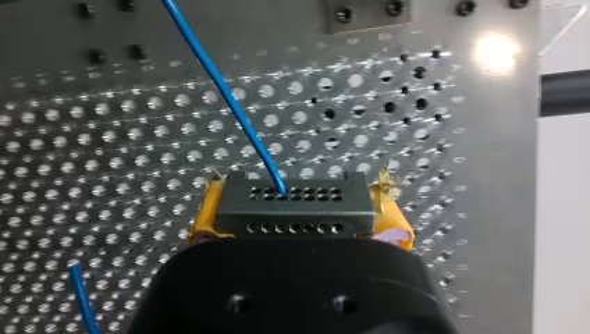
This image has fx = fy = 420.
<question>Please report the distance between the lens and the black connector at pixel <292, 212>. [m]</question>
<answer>0.114 metres</answer>
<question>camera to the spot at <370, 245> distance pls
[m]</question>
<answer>0.086 metres</answer>
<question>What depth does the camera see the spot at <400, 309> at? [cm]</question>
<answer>7.1 centimetres</answer>
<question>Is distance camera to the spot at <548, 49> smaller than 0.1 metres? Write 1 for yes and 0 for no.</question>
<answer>0</answer>
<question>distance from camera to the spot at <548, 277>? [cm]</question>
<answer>33.3 centimetres</answer>
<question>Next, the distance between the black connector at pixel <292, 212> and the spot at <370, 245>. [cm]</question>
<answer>3.2 centimetres</answer>
